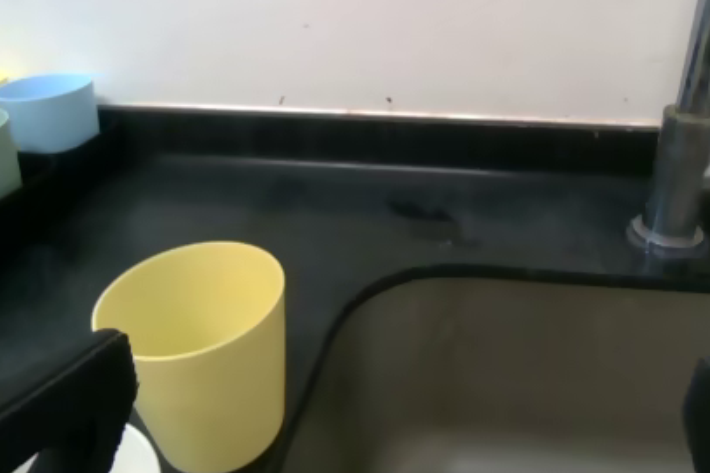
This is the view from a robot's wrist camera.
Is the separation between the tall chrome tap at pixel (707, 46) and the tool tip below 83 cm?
yes
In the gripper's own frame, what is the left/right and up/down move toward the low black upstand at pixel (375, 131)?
1.5 in to the left, 5.2 in down
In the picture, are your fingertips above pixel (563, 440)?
yes
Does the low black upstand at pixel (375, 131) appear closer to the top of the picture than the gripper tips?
yes
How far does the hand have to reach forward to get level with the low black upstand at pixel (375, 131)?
around 15.5 in
